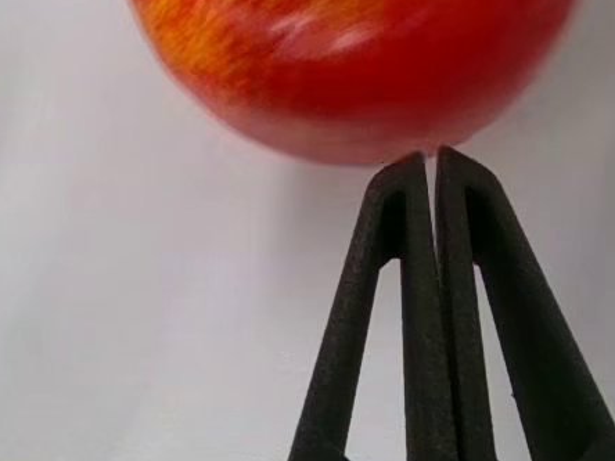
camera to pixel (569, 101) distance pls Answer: 22.7 cm
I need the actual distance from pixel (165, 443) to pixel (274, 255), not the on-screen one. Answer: 5.3 cm
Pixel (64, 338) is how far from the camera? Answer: 22.2 cm
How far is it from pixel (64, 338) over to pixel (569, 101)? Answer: 14.1 cm
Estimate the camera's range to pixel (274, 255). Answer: 22.4 cm
